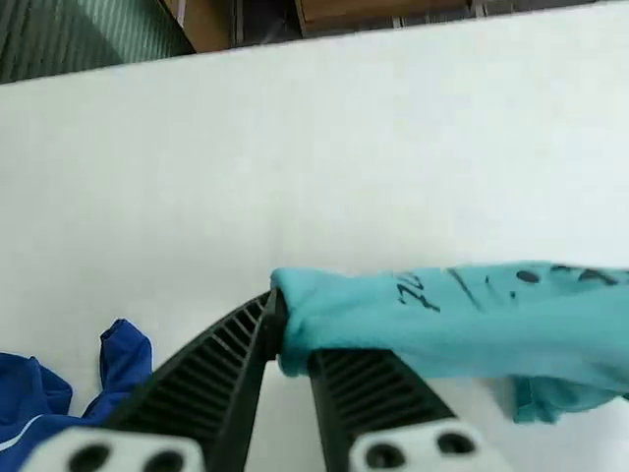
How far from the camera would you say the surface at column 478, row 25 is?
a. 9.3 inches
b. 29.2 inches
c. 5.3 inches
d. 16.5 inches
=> d.
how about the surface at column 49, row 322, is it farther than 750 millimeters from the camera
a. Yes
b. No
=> b.
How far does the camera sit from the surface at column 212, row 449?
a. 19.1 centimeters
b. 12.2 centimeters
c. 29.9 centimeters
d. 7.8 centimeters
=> d.
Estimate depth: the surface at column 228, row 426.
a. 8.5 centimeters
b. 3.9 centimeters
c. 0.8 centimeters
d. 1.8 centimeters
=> a.
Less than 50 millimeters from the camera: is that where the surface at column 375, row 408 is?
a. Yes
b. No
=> b.
